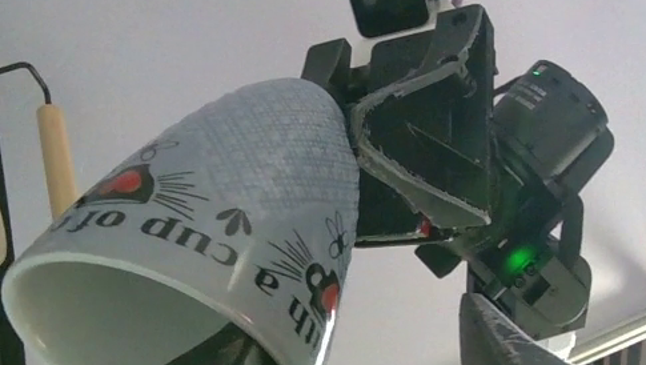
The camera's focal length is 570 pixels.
1. How far is the spot at (232, 247) from me, looking through this camera in cm?
10.9
2. Is the spot at (372, 105) less than 10 cm away from where the picture was taken?
No.
3. Of the spot at (219, 25) and the spot at (497, 125), which sits deeper in the scene?
spot at (219, 25)
4. Which is the far one, the spot at (388, 355) or the spot at (93, 108)?
spot at (388, 355)
5. So how far away from us is the spot at (470, 211) in this picture in cm?
21.1
6. need distance the spot at (232, 247) to the spot at (497, 125)
I need it in cm.
24.0
